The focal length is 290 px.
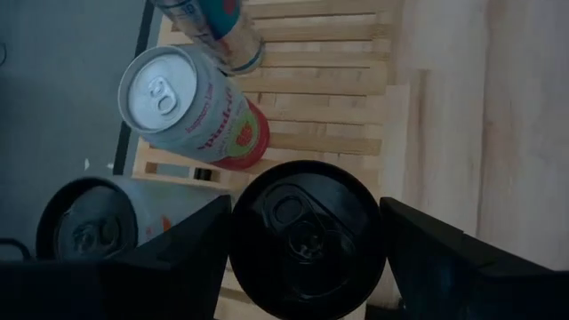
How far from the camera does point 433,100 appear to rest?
394 mm

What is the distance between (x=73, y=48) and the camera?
1.676 meters

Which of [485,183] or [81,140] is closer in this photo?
[485,183]

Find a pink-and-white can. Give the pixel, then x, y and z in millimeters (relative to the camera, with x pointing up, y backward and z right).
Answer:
[196,112], at (28, -160, -50)

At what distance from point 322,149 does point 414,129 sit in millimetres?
206

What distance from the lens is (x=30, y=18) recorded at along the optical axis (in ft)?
5.888

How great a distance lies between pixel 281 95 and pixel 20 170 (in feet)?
6.703

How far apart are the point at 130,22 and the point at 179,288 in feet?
6.381

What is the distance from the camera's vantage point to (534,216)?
34.8 centimetres

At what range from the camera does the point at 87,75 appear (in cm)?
162.2

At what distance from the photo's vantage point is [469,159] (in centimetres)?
37.3

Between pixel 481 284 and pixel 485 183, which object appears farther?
pixel 485 183

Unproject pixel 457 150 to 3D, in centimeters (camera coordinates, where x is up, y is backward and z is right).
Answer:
(1.6, -37.8, 22.7)

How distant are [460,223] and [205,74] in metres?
0.361

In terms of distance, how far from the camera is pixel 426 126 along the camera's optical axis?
1.284 ft

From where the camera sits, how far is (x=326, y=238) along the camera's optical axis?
97 mm

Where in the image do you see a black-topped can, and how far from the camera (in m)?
[307,236], 0.097 m

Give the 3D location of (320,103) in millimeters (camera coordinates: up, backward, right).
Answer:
(54, -262, 31)

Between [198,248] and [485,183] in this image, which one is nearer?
[198,248]
